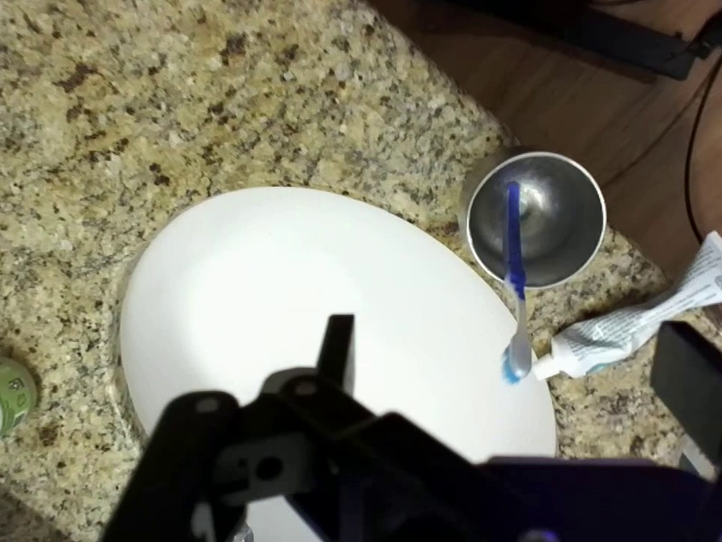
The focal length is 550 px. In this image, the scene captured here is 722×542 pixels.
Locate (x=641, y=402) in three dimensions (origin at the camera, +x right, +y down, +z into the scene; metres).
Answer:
(0.228, 0.107, 0.432)

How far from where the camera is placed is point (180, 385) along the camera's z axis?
53.0 cm

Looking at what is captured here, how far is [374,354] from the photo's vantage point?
0.479 m

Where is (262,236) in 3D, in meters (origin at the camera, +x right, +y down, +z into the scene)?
(-0.083, -0.029, 0.476)

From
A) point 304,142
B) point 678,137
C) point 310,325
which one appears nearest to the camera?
point 304,142

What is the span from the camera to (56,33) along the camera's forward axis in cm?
46.5

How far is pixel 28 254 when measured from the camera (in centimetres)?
51.2

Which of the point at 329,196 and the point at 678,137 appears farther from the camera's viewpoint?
the point at 678,137

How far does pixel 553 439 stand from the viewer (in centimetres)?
45.0

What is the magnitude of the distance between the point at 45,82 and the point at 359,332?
0.328 meters

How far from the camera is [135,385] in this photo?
53.2cm

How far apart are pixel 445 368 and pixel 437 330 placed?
1.37 inches

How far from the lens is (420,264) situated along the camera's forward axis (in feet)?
1.480

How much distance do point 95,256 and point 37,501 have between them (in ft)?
0.841

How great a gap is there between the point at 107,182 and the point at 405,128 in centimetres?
25.6

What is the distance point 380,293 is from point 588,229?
0.616 feet

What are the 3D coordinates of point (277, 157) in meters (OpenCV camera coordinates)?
(-0.067, -0.091, 0.454)

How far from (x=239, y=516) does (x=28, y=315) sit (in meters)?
0.493

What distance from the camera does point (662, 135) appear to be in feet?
3.992

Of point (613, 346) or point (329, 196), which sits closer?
point (613, 346)

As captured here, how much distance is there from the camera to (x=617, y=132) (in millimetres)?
1235

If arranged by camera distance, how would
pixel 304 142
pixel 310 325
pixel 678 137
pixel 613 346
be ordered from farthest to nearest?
1. pixel 678 137
2. pixel 310 325
3. pixel 304 142
4. pixel 613 346

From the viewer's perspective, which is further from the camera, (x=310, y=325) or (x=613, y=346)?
(x=310, y=325)
